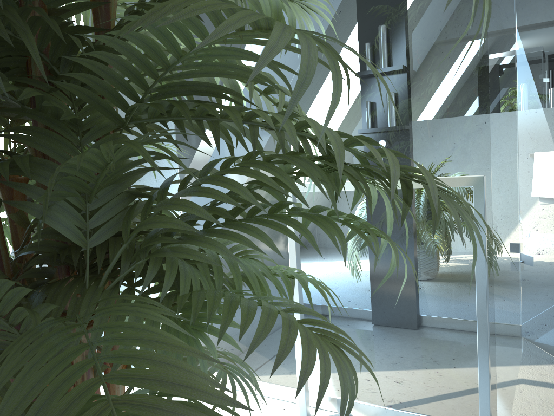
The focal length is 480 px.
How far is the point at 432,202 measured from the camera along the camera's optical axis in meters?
0.56

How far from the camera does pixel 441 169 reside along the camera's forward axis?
1490 millimetres

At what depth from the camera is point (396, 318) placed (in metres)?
1.62

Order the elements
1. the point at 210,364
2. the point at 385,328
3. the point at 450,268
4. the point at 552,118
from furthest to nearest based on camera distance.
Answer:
the point at 552,118 → the point at 385,328 → the point at 450,268 → the point at 210,364

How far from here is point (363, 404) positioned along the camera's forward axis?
67.6 inches

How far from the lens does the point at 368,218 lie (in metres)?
1.63

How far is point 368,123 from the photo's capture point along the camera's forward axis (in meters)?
1.59

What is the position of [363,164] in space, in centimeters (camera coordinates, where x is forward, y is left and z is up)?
(54, -10, 5)

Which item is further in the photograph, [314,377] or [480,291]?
[314,377]

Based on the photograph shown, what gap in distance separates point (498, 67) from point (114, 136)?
7.19 ft

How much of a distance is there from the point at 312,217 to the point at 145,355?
26 centimetres

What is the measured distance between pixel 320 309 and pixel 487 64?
982mm

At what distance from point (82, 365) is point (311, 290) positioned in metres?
1.48

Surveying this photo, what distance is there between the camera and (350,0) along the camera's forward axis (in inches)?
61.9

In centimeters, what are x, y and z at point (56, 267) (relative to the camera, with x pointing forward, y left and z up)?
(58, 27, -7)

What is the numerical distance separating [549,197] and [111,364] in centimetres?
202

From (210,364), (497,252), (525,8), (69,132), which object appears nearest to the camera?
(69,132)

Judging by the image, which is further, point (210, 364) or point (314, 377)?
point (314, 377)

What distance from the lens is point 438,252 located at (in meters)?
1.52

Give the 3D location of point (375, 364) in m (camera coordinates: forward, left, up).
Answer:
(1.68, -0.34, -0.55)

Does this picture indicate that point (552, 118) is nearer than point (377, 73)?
No

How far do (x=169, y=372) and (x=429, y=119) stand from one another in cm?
135

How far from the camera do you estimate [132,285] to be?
1.76 feet
